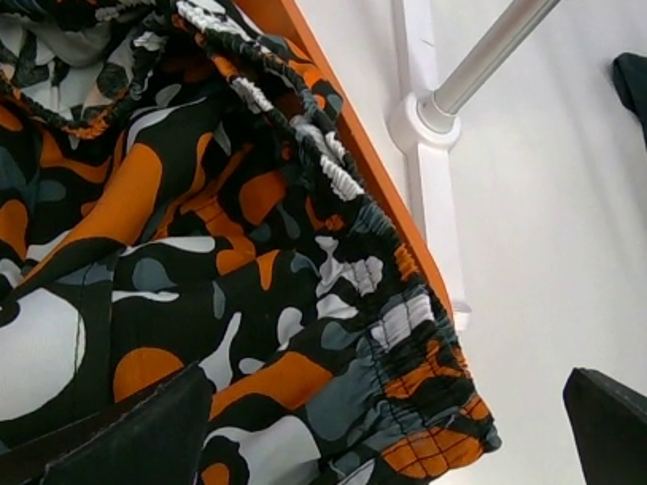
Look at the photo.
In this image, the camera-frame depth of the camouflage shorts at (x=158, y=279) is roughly 220 millimetres.
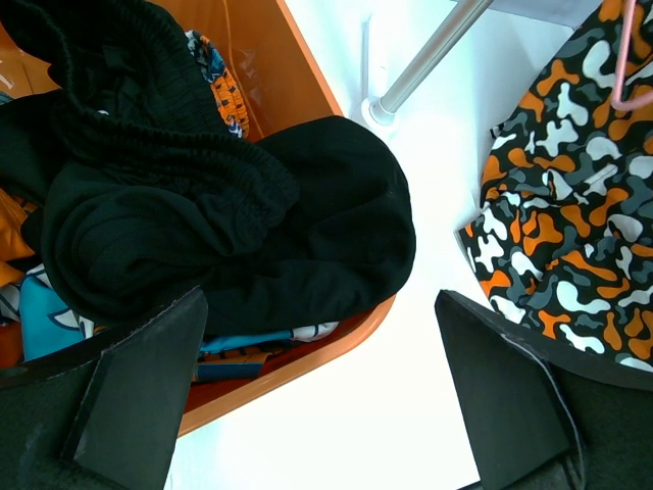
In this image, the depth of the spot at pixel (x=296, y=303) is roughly 226 millimetres.
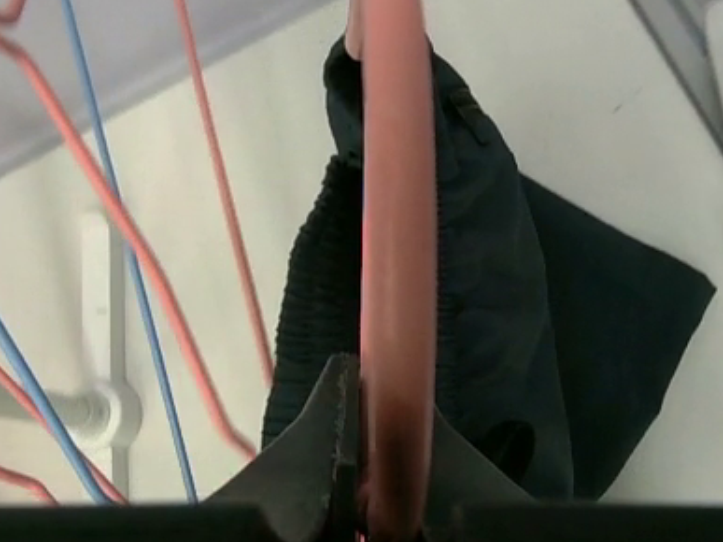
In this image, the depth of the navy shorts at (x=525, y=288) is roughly 264 millimetres.
